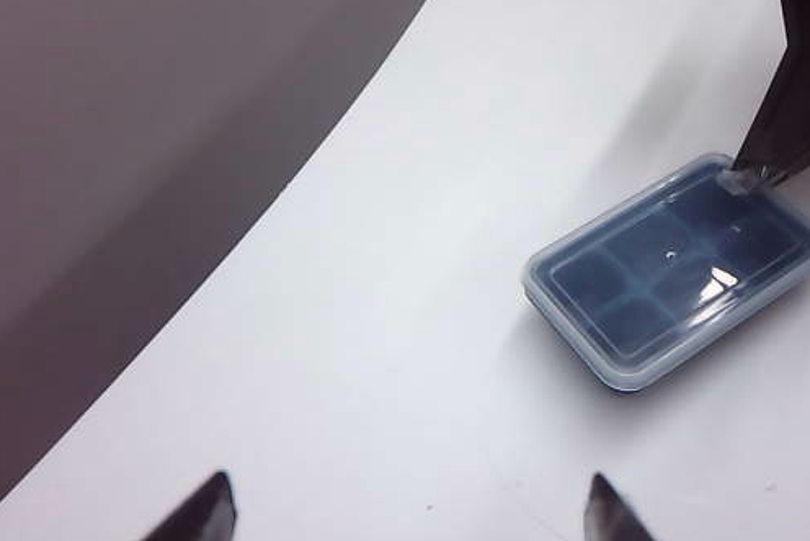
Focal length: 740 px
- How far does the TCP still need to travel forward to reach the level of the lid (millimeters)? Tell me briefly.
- 174 mm.
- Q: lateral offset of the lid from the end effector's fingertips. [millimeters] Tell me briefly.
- Maybe 73 mm right.
